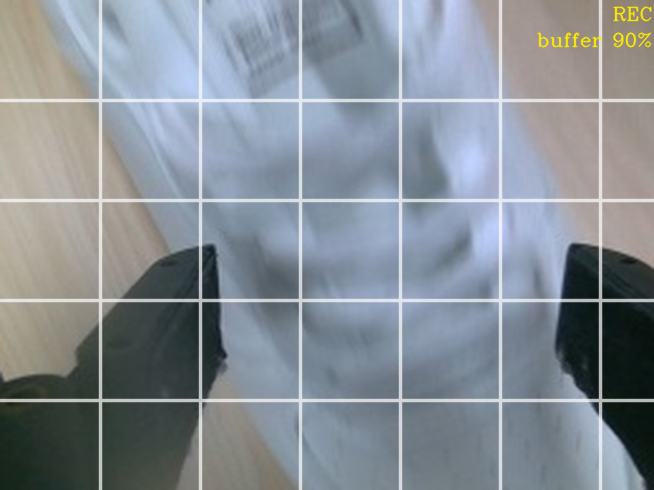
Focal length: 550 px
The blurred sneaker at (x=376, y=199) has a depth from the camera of 16 centimeters.
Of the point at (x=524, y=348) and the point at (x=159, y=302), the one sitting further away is the point at (x=524, y=348).
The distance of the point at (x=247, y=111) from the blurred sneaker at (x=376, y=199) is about 4 centimeters.
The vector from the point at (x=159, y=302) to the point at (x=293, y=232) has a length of 8 centimeters.
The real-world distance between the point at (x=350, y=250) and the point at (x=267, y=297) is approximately 3 centimeters.
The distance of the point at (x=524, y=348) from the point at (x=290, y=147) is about 10 centimeters.
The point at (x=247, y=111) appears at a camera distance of 16 centimeters.
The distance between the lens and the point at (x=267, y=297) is 17 centimeters.
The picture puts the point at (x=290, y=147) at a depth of 16 centimeters.
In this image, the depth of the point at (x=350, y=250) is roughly 16 centimeters.
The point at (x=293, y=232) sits 16 centimeters from the camera.
